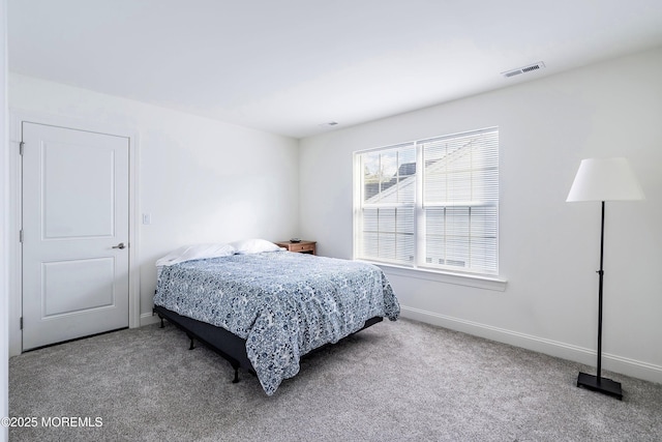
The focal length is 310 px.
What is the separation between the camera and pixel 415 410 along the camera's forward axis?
1.99 metres

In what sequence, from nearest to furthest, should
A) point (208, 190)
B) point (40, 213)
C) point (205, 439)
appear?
1. point (205, 439)
2. point (40, 213)
3. point (208, 190)

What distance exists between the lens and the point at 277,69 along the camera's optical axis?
2650mm

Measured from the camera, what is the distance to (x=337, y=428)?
1823 millimetres

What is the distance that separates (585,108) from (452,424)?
8.69 ft

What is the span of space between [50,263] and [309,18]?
126 inches

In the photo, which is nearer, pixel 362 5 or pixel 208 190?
pixel 362 5

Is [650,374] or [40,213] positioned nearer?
[650,374]

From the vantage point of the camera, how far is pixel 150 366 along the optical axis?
2.54 meters

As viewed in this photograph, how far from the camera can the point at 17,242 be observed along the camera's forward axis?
2766 mm

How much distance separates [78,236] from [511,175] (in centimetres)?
426

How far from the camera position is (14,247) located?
2.76m

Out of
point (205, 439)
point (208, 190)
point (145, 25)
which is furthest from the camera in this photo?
point (208, 190)

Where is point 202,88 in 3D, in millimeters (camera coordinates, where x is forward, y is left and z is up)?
(3035, 1256, 1291)

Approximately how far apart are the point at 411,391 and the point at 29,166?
3756mm

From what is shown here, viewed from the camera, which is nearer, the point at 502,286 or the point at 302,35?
the point at 302,35

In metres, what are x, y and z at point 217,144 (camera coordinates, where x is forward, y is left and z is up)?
(4.09, 1.49, 1.01)

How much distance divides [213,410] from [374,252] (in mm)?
2712

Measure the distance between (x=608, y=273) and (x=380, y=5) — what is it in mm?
2643

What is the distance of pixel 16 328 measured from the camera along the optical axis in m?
2.76

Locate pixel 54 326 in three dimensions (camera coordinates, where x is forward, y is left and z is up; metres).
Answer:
(2.97, 2.64, -1.01)

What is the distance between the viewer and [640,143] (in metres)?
2.35

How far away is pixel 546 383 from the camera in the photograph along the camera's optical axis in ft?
7.50
